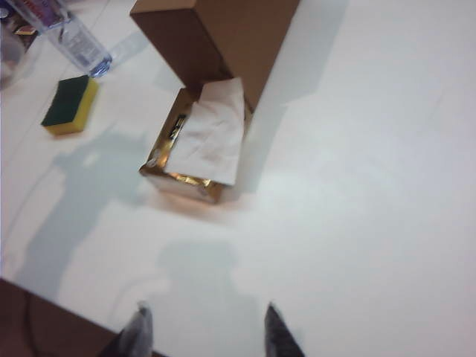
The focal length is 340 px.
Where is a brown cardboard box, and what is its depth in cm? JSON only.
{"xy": [210, 40], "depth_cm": 37.2}
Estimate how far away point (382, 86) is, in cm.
42.7
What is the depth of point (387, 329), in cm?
31.4
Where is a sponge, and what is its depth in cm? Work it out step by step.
Location: (67, 115)
Edges: (58, 134), (83, 76)
Apparent size = √((83 - 58)² + (134 - 76)²) = 63 px
Actual size ≈ 11.5 cm
Distance from the camera = focal length × actual size / apparent size = 340 × 11.5 / 63 = 62.1 cm
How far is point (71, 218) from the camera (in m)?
0.515
